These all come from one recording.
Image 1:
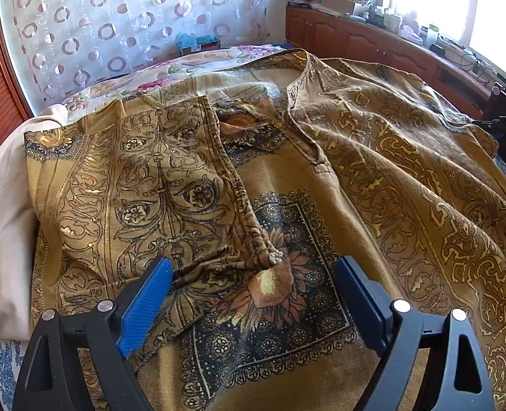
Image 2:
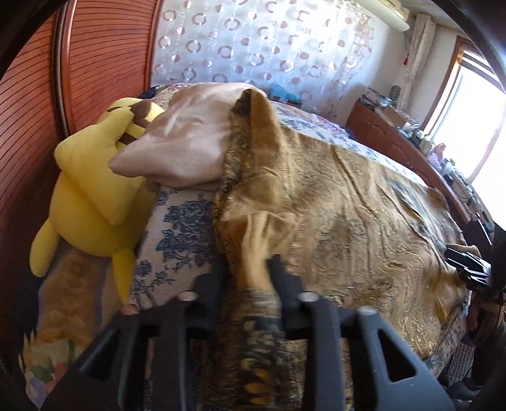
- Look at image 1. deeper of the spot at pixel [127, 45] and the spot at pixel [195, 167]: spot at pixel [127, 45]
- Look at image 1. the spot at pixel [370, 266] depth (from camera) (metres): 0.10
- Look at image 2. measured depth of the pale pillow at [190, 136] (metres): 0.16
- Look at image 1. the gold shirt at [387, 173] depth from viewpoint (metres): 0.13
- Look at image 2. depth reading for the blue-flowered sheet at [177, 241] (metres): 0.13
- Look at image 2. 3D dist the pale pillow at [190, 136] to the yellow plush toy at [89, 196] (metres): 0.17
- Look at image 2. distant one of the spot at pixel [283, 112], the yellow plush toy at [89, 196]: spot at pixel [283, 112]
